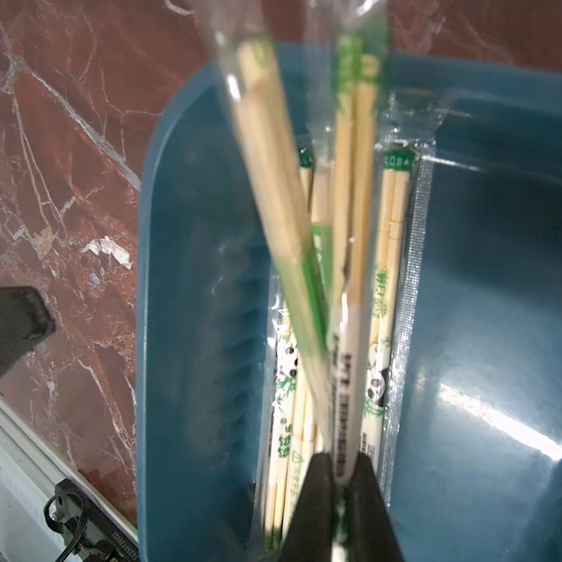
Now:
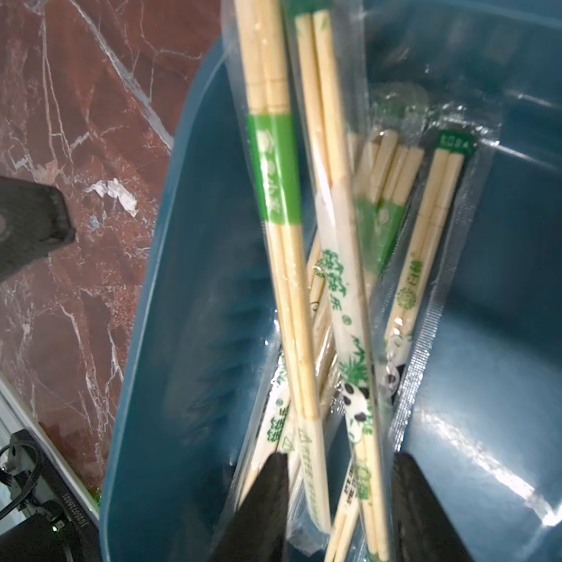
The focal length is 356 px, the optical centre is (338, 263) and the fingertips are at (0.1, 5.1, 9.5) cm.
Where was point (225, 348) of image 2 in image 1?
[229, 379]
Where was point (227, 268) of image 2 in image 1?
[218, 307]
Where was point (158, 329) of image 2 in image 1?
[166, 372]
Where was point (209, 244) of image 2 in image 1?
[195, 294]
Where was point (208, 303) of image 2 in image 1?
[206, 342]
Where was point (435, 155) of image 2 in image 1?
[382, 175]
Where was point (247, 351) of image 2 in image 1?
[248, 378]
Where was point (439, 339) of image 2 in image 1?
[416, 331]
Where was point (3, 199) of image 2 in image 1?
out of view
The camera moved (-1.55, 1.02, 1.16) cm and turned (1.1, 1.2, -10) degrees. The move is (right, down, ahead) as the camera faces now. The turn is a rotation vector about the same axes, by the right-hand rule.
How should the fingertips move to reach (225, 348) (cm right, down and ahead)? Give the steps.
In image 1: (229, 379)
Lens distortion: small
Corrected for the turn = (229, 379) rotated by (-1.1, -1.2, 10) degrees = (201, 366)
Parallax in x = 201 - 225 = -24 px
Pixels from centre = 201 - 338 = -137 px
Depth = (focal length · move right - pixels from centre · move ahead) / parallax = (356 · (-1.55) - (-137) · 1.16) / (-24) = (-551.8 - (-158.92)) / (-24) = -392.88 / (-24) = 16.4 cm
Right of the camera ≈ -5.2 cm
Down from the camera ≈ 3.6 cm
Offset = (right, down, depth) - fingertips = (-5.2, 3.6, 16.4) - (0.1, 5.1, 9.5) = (-5.3, -1.5, 6.9) cm
Is that point where the fingertips would close? no
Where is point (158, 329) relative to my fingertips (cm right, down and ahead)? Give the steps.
In image 1: (166, 372)
Lens distortion: small, but non-square pixels can throw off triangulation
Estimated depth ≈ 13.2 cm
Right of the camera = (x - centre x) · depth / focal length = (158 - 338) · 13.2 / 356 = -6.7 cm
Down from the camera = (y - centre y) · depth / focal length = (329 - 263) · 13.2 / 356 = 2.4 cm
Offset = (right, down, depth) - fingertips = (-6.7, 2.4, 13.2) - (0.1, 5.1, 9.5) = (-6.8, -2.7, 3.7) cm
Is that point where the fingertips would close? no
